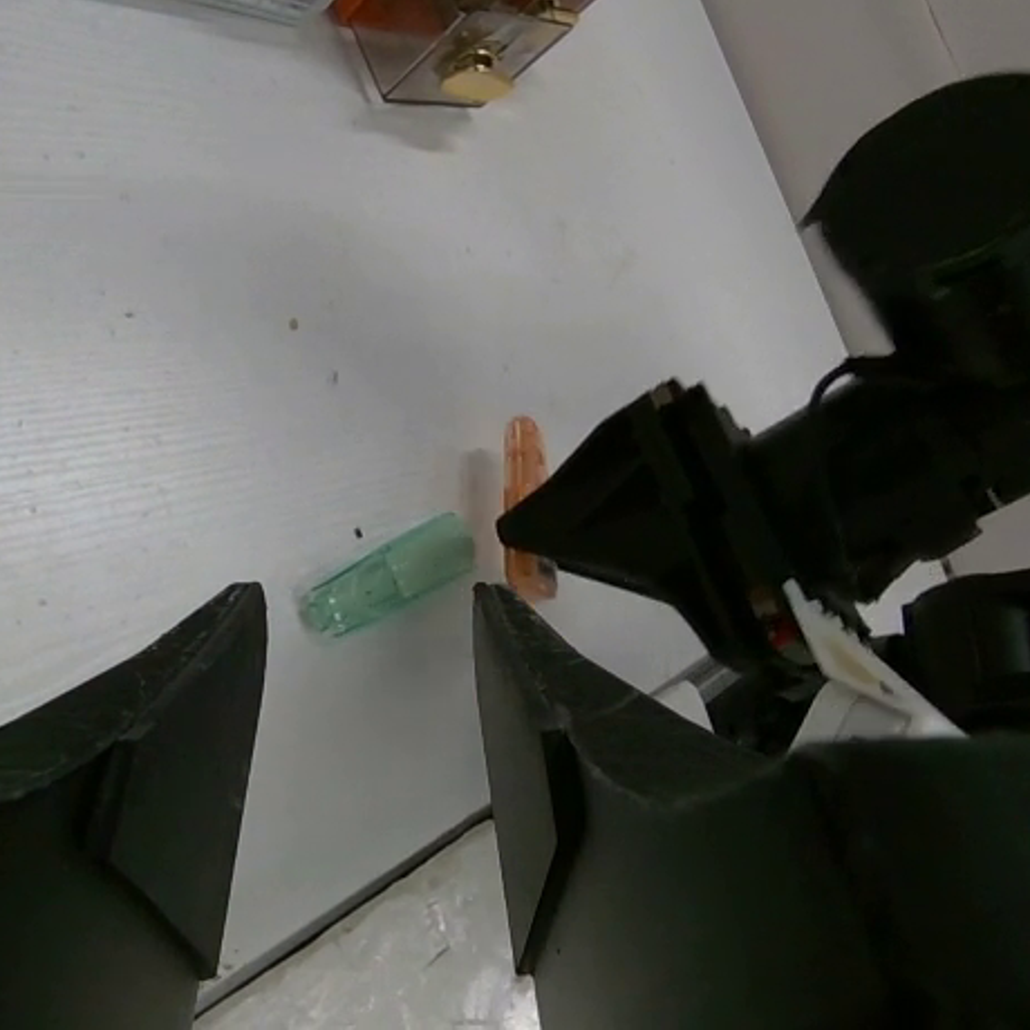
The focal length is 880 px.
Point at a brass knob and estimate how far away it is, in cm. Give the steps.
Location: (473, 79)
Opposite edges: (449, 95), (496, 65)
Size in pixels = sqrt((496 - 449)^2 + (95 - 65)^2) = 56 px
Real size: about 2.6 cm
Distance = focal length * real size / size in pixels = 880 * 2.6 / 56 = 40.9 cm
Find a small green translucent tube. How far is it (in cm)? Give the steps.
Location: (433, 554)
Opposite edges: (373, 552), (402, 605)
Size in pixels = sqrt((402 - 373)^2 + (605 - 552)^2) = 60 px
Real size: about 2.3 cm
Distance = focal length * real size / size in pixels = 880 * 2.3 / 60 = 33.7 cm
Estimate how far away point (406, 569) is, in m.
0.339
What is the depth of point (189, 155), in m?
0.346
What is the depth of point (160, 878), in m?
0.087
